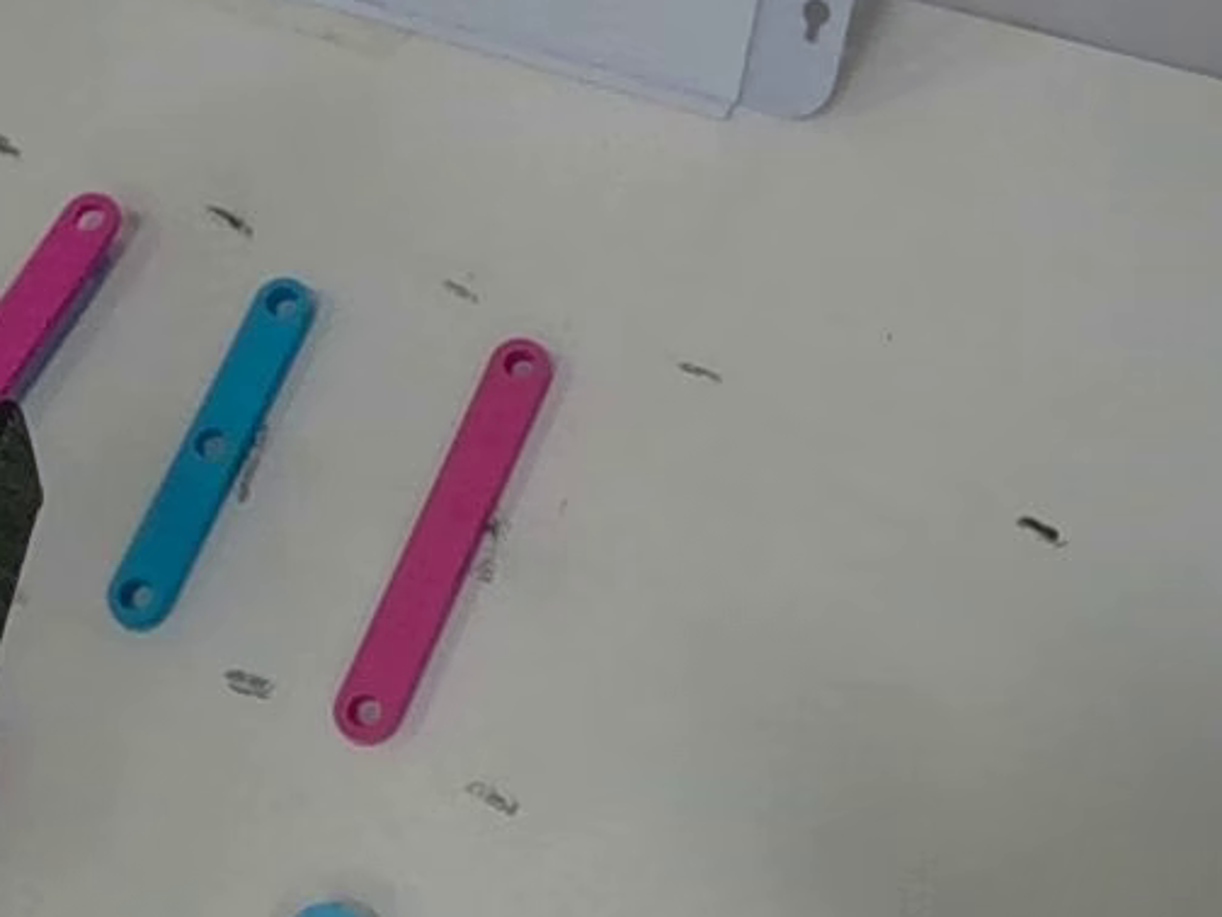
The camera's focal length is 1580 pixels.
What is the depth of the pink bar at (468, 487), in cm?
46.6
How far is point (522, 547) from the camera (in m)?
0.451
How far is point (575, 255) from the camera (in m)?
0.490
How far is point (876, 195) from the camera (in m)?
0.485
